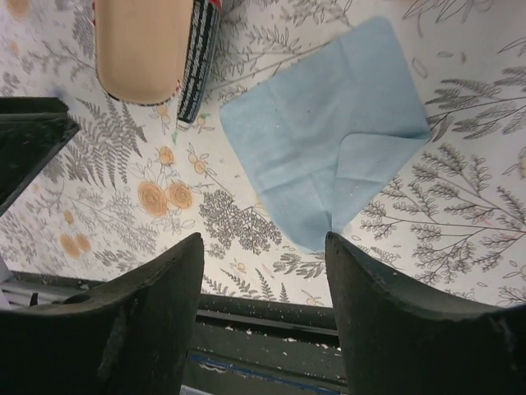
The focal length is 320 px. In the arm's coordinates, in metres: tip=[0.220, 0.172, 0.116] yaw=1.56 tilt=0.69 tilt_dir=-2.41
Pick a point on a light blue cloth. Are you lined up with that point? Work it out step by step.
Light blue cloth: pixel (329, 132)
Going straight down, the gripper lands at: (334, 180)
Error right in the picture: about -0.005 m
Error up in the picture: about 0.034 m
Picture right, in the arm's axes = (cos(yaw), sin(yaw)) = (cos(1.56), sin(1.56)) = (0.011, 1.000)
Picture up, in the arm's axes = (-sin(yaw), cos(yaw)) = (-1.000, 0.011)
Move = error right * picture right + error up * picture up = -0.005 * (0.011, 1.000) + 0.034 * (-1.000, 0.011) = (-0.034, -0.005) m
New position = tip + move = (0.220, 0.172) + (-0.034, -0.005) = (0.186, 0.167) m
Distance to move = sqrt((-0.034)^2 + (-0.005)^2) = 0.034 m
Lined up (within 0.02 m)? 0.034 >= 0.02, so no
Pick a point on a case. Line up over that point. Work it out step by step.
Case: pixel (140, 53)
Going straight down, the gripper lands at: (334, 180)
Error right in the picture: about -0.133 m
Error up in the picture: about 0.087 m
Picture right, in the arm's axes = (cos(yaw), sin(yaw)) = (cos(1.56), sin(1.56)) = (0.011, 1.000)
Picture up, in the arm's axes = (-sin(yaw), cos(yaw)) = (-1.000, 0.011)
Move = error right * picture right + error up * picture up = -0.133 * (0.011, 1.000) + 0.087 * (-1.000, 0.011) = (-0.088, -0.132) m
New position = tip + move = (0.220, 0.172) + (-0.088, -0.132) = (0.132, 0.040) m
Distance to move = sqrt((-0.088)^2 + (-0.132)^2) = 0.159 m
Lined up before the move (within 0.02 m)? 0.159 >= 0.02, so no
